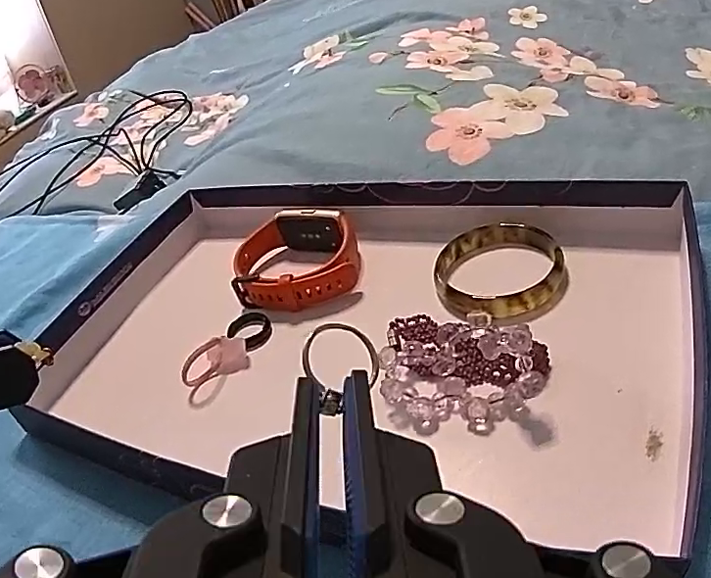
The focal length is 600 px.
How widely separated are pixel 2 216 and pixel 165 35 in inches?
86.63

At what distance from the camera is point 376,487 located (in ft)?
0.285

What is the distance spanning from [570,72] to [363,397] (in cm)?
62.4

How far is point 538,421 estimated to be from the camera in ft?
0.694

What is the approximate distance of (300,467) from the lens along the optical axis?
91 millimetres

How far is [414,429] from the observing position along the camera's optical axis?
22.5cm

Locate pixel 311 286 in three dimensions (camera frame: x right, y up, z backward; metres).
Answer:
(-0.021, 0.001, -0.291)

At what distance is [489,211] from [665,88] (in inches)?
17.32

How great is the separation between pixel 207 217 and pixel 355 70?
384 millimetres

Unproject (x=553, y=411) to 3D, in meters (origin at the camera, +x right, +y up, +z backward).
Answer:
(0.074, -0.046, -0.213)

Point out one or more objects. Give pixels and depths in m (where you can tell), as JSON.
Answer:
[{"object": "shallow dark-blue tray", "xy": [699, 354], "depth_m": 0.183}, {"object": "pink ring", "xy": [211, 369]}, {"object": "orange watch", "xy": [303, 261]}, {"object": "silver ring", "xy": [341, 350]}, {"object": "horn-coloured bangle", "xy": [500, 270]}]

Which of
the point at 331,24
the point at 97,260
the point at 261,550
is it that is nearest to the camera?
the point at 261,550

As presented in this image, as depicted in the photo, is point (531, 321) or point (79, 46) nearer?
point (531, 321)

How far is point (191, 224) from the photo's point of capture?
15.02 inches

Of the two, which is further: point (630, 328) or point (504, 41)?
point (504, 41)

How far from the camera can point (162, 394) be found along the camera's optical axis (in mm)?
276

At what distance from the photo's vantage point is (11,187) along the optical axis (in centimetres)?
90.0

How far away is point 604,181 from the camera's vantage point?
0.268 meters
